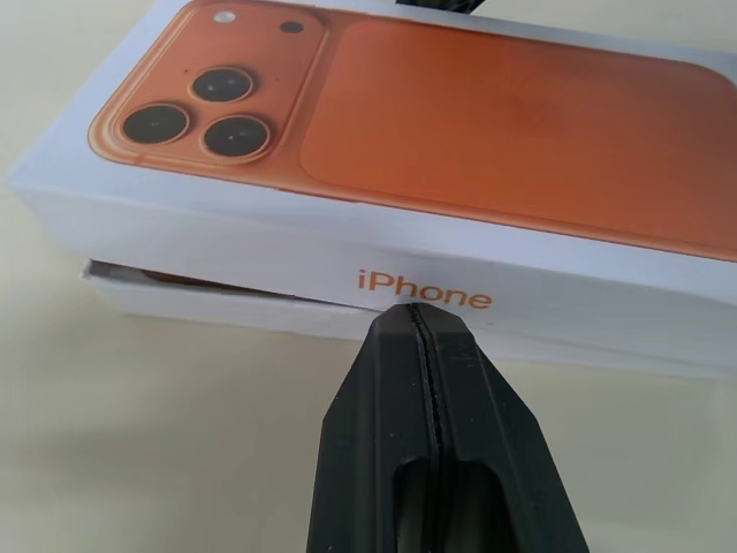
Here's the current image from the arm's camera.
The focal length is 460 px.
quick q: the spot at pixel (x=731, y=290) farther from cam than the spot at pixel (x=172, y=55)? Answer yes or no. no
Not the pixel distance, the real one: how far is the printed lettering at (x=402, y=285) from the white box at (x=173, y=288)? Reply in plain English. Around 2.1 in.
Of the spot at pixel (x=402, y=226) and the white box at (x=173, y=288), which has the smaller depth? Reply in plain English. It looks like the spot at pixel (x=402, y=226) is nearer.
